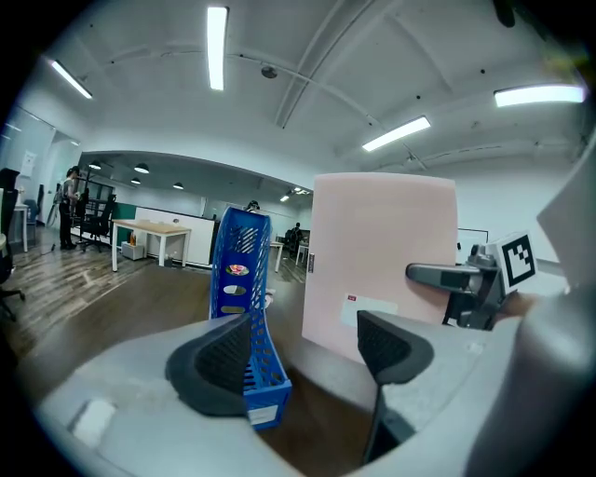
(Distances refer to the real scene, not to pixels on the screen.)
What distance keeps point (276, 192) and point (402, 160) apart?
15.026 feet

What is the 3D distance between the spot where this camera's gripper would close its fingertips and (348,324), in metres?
0.184

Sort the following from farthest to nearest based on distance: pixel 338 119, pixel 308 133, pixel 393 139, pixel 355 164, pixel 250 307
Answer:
pixel 355 164 → pixel 308 133 → pixel 338 119 → pixel 393 139 → pixel 250 307

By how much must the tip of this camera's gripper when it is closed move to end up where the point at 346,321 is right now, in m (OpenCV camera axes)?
(0.076, 0.097, 0.133)

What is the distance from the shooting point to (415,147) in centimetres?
195.9

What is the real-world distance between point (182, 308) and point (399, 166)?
3.844 metres

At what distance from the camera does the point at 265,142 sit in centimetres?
255.2

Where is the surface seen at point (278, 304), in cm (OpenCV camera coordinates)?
(-9.4, 23.6, 51.8)

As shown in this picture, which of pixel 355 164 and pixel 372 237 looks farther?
pixel 355 164

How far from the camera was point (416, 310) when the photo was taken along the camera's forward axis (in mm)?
173

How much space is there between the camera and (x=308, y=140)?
9.427 feet

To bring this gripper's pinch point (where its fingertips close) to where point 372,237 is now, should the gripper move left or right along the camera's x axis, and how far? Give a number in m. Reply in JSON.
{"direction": "right", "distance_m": 0.106}

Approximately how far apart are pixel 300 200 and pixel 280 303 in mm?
5553

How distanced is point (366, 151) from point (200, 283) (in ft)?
12.271

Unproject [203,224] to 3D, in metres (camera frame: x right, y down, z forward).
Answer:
(-1.880, -0.354, 2.320)

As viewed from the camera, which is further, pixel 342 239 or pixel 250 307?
pixel 250 307

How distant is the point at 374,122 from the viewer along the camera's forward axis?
1.926 m

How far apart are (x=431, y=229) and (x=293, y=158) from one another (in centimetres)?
327.3

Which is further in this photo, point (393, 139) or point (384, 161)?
point (384, 161)

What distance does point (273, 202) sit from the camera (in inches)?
223.31

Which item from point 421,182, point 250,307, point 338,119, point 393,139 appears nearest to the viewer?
point 421,182

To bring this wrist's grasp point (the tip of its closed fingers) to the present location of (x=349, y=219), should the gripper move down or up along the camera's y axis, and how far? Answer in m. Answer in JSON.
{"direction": "up", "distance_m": 0.095}

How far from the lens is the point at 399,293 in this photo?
7.53 inches

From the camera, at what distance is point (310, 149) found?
2.930 m

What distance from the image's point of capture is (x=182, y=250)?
220.1 centimetres

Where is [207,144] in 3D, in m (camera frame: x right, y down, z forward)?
(-1.907, -1.971, 2.133)

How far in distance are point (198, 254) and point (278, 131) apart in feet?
10.113
